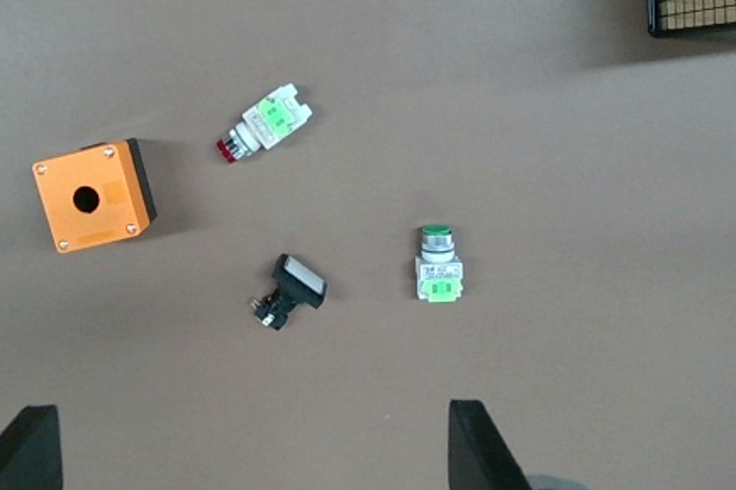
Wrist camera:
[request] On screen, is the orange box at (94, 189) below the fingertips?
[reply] No.
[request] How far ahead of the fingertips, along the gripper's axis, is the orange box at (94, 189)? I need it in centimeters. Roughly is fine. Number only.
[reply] 36
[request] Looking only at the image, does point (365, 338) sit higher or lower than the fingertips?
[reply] Higher.
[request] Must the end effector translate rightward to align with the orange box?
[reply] No.
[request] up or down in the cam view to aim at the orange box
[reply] up
